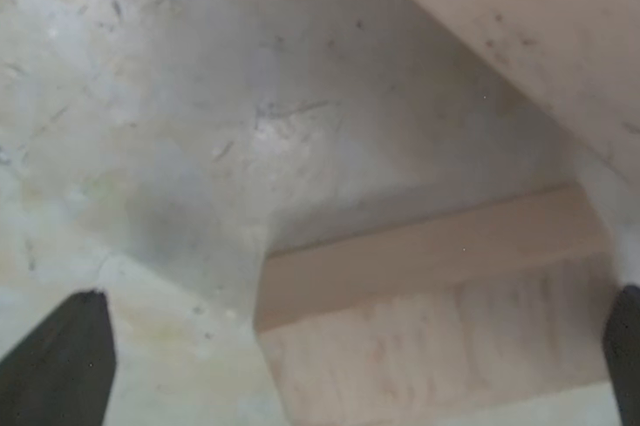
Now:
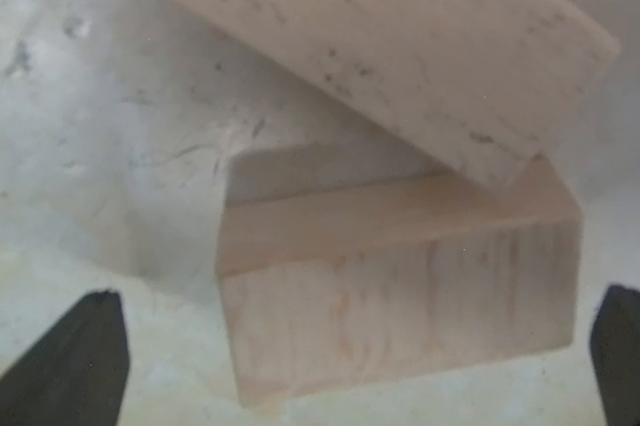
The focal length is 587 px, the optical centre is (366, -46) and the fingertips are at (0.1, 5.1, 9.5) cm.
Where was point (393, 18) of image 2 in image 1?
out of view
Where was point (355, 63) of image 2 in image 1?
[519, 31]
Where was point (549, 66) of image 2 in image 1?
out of view
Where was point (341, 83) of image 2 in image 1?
[501, 50]
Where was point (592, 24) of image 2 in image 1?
out of view
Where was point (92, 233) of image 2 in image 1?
[211, 176]
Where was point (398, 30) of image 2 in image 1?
[569, 3]
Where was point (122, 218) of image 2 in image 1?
[241, 165]
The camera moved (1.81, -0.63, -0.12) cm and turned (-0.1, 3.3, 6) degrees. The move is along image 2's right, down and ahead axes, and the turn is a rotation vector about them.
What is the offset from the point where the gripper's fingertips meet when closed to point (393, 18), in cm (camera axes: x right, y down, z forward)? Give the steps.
Match in image 1: out of view, so can't triangulate
Depth by eye ~ 7.9 cm
Right of the camera = (x - centre x) * depth / focal length = (393 - 366) * 7.9 / 587 = 0.4 cm
Down from the camera = (y - centre y) * depth / focal length = (18 - (-46)) * 7.9 / 587 = 0.9 cm
From the fingertips = (right, down, depth) - fingertips = (0.4, 0.9, 7.9) - (0.1, 5.1, 9.5) = (0.3, -4.2, -1.6) cm
Between the fingers? no
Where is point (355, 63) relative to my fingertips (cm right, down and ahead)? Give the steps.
Match in image 1: (519, 31)
Lens distortion: small
Without the rotation = (519, 31) rotated by (0.1, -3.3, -6) degrees = (490, 14)
Parallax in x = 490 - 355 = 135 px
Pixels from centre = 490 - 366 = 124 px
Depth = (focal length * move right - pixels from centre * move ahead) / parallax = (587 * 1.81 - 124 * (-0.12)) / 135 = (1062.47 - (-14.88)) / 135 = 1077.35 / 135 = 8.0 cm
Right of the camera = (x - centre x) * depth / focal length = (355 - 366) * 8.0 / 587 = -0.1 cm
Down from the camera = (y - centre y) * depth / focal length = (63 - (-46)) * 8.0 / 587 = 1.5 cm
From the fingertips = (right, down, depth) - fingertips = (-0.1, 1.5, 8.0) - (0.1, 5.1, 9.5) = (-0.2, -3.6, -1.5) cm
Between the fingers? no
